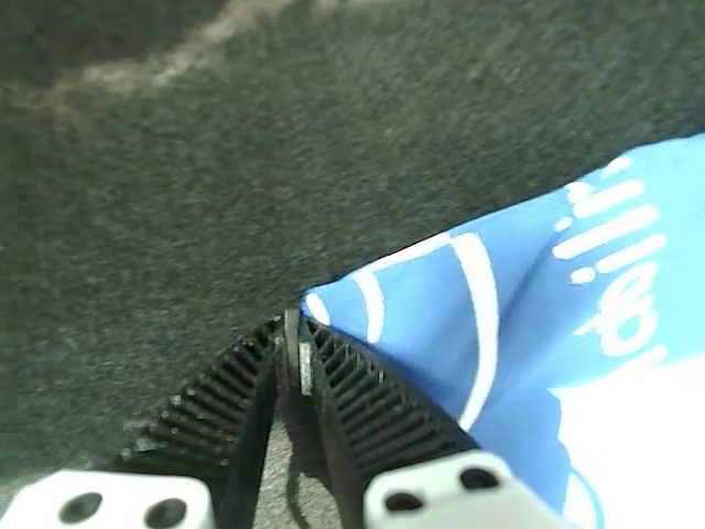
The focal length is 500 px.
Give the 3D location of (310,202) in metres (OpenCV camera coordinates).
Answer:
(-0.008, -0.014, 0.127)

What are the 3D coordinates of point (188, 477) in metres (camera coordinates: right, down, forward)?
(-0.024, 0.035, 0.080)

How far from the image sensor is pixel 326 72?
0.374 ft

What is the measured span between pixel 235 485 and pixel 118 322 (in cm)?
7.3

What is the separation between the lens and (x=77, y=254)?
0.131 m

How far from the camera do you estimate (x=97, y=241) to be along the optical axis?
130 mm

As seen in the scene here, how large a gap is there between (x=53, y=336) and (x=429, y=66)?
0.401 feet

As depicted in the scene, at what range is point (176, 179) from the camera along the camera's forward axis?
0.406 ft

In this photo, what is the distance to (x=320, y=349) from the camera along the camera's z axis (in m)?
0.118

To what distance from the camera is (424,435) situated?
89 mm

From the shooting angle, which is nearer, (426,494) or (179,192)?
(426,494)

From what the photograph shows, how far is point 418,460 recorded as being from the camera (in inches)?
3.31

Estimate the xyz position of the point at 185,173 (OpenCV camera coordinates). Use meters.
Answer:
(-0.038, -0.021, 0.123)

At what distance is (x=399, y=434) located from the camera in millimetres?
90

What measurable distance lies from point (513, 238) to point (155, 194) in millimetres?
92

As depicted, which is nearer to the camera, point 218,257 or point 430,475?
point 430,475

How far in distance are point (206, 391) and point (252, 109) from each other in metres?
0.064

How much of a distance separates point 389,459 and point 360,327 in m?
0.051

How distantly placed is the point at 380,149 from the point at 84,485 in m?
0.090

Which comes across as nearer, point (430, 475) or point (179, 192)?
point (430, 475)

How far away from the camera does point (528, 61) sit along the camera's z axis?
0.114 metres
